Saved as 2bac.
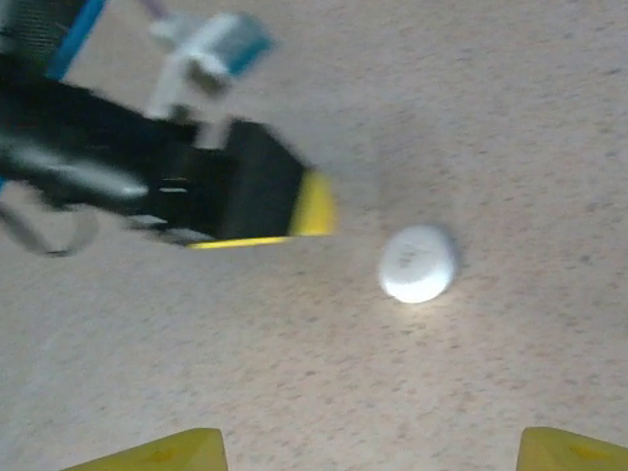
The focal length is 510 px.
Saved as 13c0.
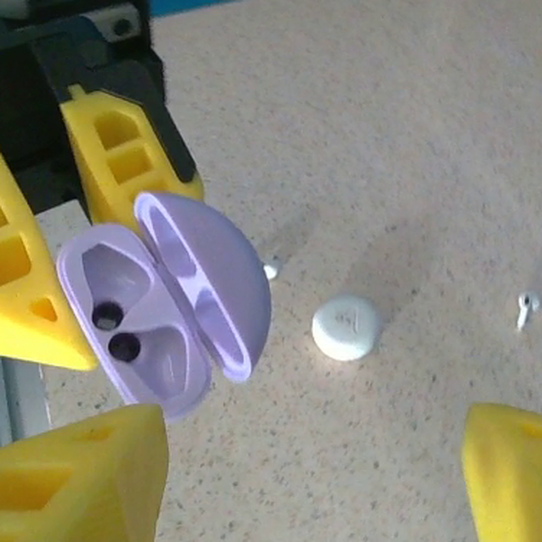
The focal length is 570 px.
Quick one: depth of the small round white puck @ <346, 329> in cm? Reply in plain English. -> The small round white puck @ <346, 329> sits 40.1 cm from the camera.
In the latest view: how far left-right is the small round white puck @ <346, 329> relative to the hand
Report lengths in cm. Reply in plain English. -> The left-right offset of the small round white puck @ <346, 329> with respect to the end effector is 2.6 cm to the right.
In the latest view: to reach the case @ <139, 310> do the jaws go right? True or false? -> False
